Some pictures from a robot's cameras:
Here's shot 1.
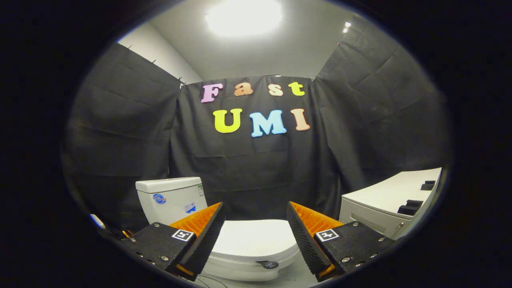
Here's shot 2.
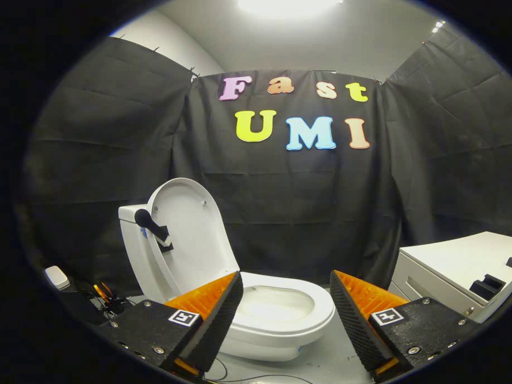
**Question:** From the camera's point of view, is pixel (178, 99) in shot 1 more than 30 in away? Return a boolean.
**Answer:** true

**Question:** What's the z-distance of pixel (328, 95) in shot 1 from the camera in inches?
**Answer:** 44.9 in

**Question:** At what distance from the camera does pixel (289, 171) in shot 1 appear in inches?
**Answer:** 45.1 in

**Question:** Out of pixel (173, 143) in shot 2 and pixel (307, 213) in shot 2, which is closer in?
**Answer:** pixel (307, 213) in shot 2

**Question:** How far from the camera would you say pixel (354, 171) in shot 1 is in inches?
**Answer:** 30.8 in

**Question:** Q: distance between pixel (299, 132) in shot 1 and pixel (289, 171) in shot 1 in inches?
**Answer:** 17.6 in

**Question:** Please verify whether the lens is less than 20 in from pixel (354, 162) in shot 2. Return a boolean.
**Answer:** false

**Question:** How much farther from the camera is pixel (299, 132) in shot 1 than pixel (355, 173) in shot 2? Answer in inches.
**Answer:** 6.8 in

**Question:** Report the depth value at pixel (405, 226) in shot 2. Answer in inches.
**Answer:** 28.9 in

